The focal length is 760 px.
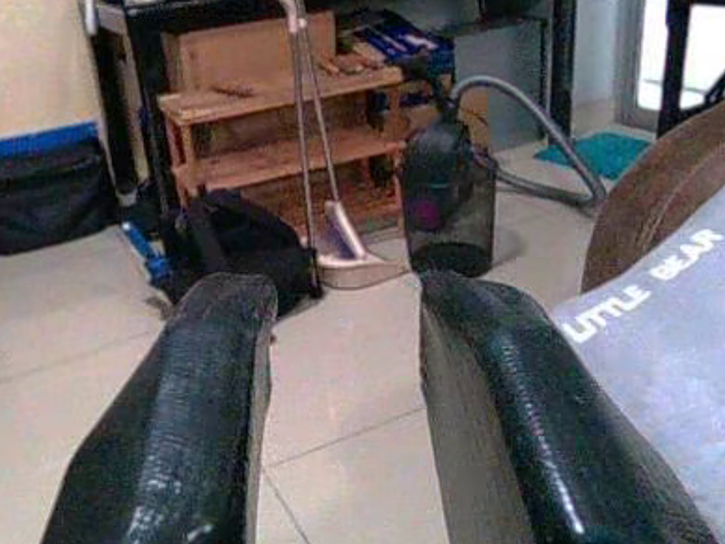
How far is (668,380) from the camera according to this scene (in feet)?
1.94

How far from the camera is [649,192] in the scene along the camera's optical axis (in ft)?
2.56

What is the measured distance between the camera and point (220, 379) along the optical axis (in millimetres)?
70

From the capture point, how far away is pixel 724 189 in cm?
69.3

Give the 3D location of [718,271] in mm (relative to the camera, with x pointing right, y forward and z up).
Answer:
(275, 620, 2)

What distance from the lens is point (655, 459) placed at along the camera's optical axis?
0.07 m

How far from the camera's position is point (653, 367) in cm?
59.8

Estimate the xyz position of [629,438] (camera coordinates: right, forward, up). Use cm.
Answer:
(2.2, 6.8, -1.4)

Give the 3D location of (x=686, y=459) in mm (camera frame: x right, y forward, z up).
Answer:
(229, 573, -132)

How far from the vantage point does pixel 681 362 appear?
592mm

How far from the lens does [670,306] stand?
618mm

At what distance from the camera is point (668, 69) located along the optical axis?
1252 mm
